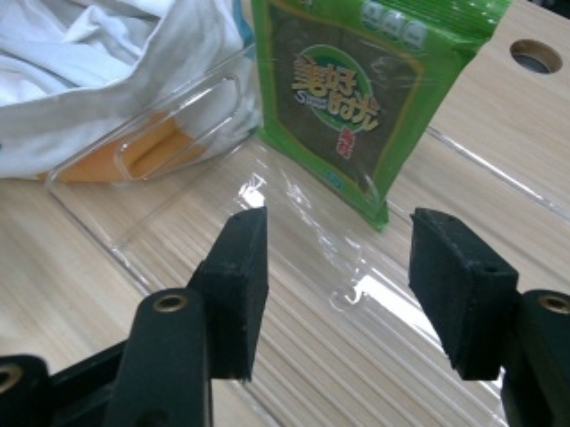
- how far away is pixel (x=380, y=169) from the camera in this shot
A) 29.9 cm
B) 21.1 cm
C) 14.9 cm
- B) 21.1 cm
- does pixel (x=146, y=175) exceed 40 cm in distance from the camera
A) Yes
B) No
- B) No
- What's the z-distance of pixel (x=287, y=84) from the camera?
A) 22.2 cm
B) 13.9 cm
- A) 22.2 cm
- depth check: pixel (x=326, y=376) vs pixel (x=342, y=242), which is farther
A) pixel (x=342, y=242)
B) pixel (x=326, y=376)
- A) pixel (x=342, y=242)
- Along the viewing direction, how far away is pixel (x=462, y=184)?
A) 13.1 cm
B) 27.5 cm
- B) 27.5 cm
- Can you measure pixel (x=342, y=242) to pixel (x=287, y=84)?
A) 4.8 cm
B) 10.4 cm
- B) 10.4 cm
